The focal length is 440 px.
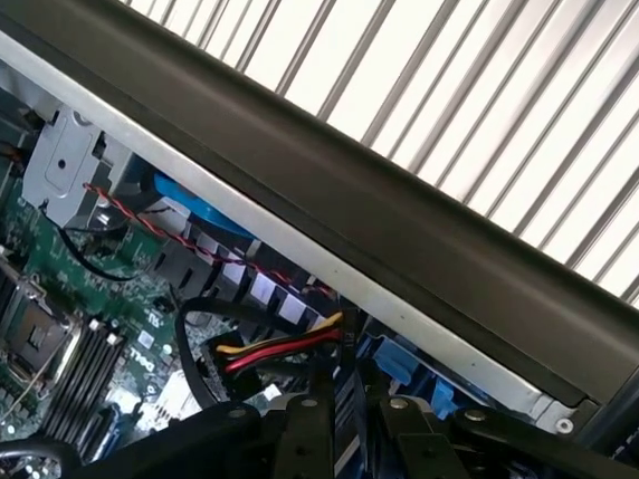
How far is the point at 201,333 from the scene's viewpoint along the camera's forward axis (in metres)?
0.352

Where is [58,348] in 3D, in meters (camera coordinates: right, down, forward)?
(-0.234, 0.098, 0.384)

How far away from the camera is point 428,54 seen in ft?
1.025

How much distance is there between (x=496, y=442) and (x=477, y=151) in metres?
0.249

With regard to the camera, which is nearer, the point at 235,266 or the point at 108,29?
the point at 108,29

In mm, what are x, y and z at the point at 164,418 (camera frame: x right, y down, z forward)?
(-131, 151, 362)

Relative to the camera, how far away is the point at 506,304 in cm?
14.5

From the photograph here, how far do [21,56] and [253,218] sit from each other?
133 millimetres

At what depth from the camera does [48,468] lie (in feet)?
1.297

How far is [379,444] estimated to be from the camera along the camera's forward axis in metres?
0.104

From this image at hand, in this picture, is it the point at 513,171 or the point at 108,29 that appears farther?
the point at 513,171

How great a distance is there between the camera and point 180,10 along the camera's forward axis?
357 millimetres

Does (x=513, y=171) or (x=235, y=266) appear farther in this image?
(x=513, y=171)

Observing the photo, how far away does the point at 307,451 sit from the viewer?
83 mm

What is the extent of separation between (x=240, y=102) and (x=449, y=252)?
95 mm

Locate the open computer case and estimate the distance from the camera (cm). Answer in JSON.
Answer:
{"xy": [322, 190], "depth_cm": 15.9}

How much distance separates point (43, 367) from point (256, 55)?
1.029ft

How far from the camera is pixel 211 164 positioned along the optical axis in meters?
0.171
